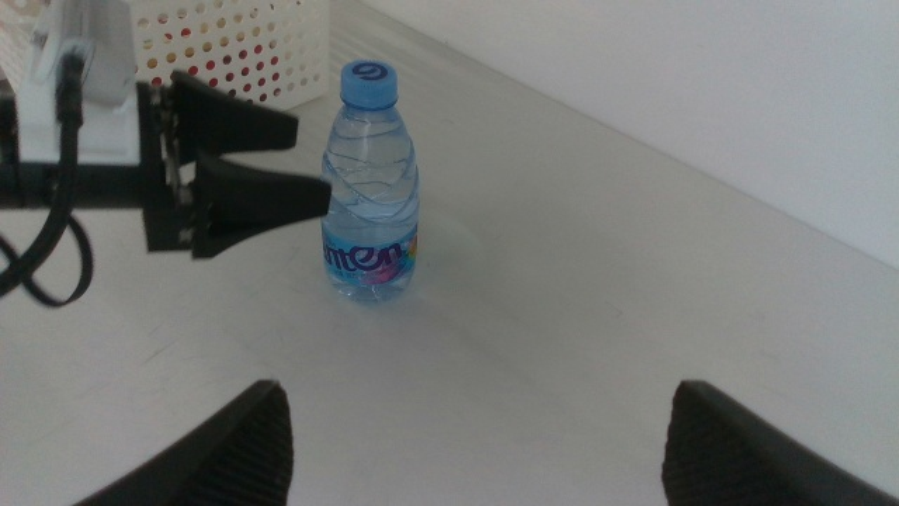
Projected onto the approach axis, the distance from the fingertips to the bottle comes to 0.26 m.
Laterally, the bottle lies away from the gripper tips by 0.05 m left.
